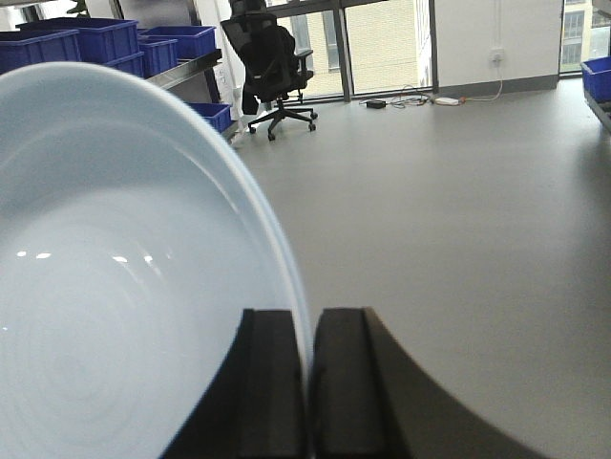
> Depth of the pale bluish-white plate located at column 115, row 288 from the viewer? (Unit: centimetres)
17.0 cm.
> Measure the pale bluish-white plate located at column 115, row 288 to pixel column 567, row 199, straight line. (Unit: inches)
90.7 in.
